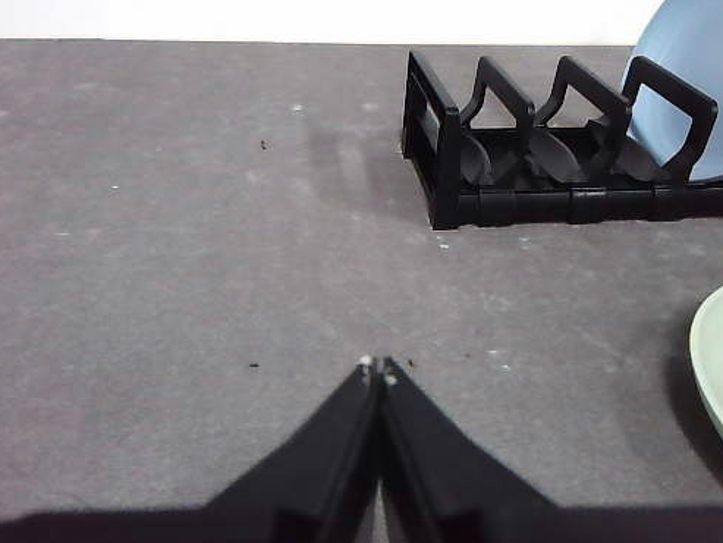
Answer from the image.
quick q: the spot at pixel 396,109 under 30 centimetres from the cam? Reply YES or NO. NO
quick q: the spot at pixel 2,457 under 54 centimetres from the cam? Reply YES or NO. YES
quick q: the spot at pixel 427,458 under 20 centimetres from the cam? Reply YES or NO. YES
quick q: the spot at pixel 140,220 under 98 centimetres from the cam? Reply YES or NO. YES
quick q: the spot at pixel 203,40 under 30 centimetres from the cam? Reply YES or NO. NO
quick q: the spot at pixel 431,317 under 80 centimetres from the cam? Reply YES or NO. YES
